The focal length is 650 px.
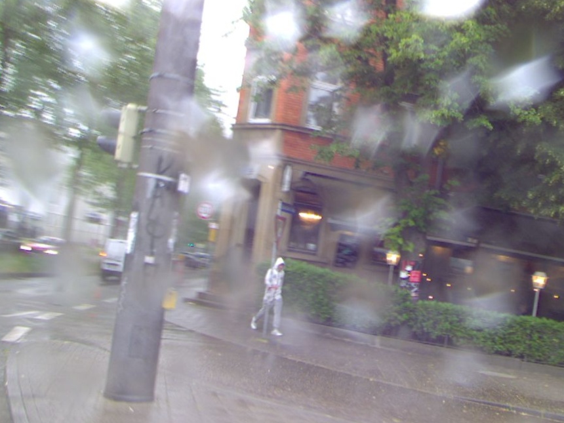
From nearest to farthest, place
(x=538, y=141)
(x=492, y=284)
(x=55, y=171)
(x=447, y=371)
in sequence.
(x=447, y=371) → (x=538, y=141) → (x=492, y=284) → (x=55, y=171)

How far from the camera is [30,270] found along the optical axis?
24.0m

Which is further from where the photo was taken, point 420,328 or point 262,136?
point 262,136

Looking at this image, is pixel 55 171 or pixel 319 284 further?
pixel 55 171

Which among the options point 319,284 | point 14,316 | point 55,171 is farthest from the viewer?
point 55,171

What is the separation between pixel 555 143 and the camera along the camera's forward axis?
13577 millimetres

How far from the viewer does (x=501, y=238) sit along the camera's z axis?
19.1m

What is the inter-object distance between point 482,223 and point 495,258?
1.93 meters

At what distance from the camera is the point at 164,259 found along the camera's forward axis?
658cm

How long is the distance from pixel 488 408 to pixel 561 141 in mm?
5894

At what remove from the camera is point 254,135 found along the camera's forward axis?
2056 cm

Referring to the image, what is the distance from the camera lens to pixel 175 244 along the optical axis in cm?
671

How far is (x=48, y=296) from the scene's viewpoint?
17.1m

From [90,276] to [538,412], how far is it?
23.6 metres

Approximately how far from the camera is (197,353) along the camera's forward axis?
431 inches

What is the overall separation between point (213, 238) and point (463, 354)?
31.7ft

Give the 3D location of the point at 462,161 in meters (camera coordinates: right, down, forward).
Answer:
(4.54, -1.19, 16.23)

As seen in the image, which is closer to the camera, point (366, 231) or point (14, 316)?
point (14, 316)

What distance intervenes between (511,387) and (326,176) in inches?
369

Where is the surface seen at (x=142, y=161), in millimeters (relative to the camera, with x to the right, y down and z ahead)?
(-1397, -471, 6622)

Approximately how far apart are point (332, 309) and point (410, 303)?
1997 millimetres

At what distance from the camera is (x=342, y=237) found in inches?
790

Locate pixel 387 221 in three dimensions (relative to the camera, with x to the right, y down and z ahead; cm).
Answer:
(251, 24, 1522)
